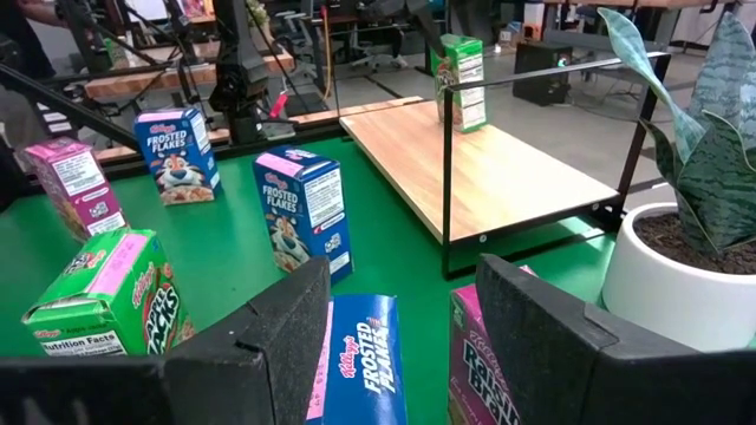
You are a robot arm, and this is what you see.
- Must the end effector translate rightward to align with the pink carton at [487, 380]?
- yes
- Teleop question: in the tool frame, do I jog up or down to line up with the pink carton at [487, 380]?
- It's down in the gripper's frame.
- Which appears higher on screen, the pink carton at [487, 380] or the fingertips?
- In the photo, the fingertips appear higher than the pink carton at [487, 380].
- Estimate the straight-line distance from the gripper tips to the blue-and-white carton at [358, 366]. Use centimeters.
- About 5.3 cm straight-line.
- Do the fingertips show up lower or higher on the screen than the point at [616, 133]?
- In the picture, the fingertips appear lower than the point at [616, 133].
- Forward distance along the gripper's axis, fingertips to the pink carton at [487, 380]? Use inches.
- Roughly 1.4 in.
